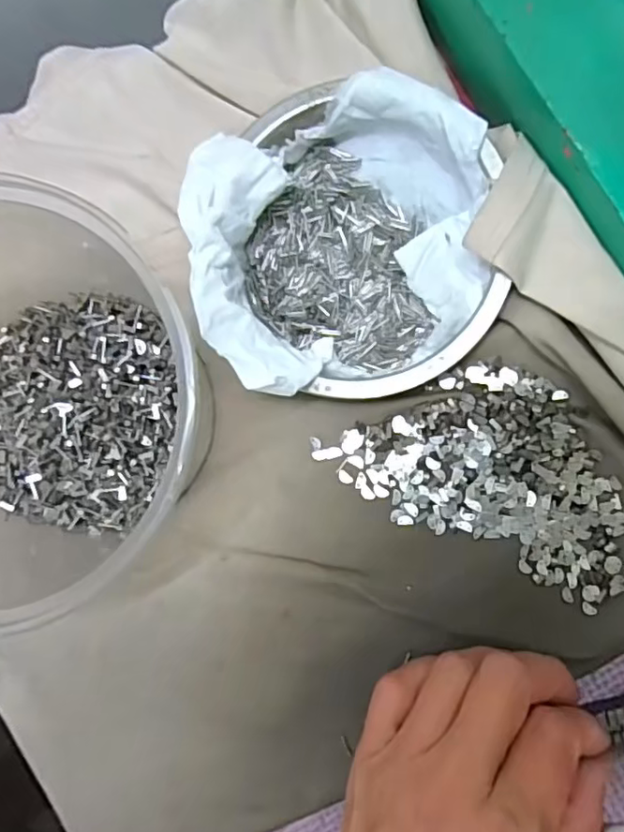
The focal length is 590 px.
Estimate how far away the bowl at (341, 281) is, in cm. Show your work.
Opposite edges: (191, 283), (511, 283)
True span ≈ 13.0 cm
Span in the image = 511 - 191 = 320 px
Distance from the camera = focal length * true span / span in the image = 590 * 13.0 / 320 = 24.0 cm
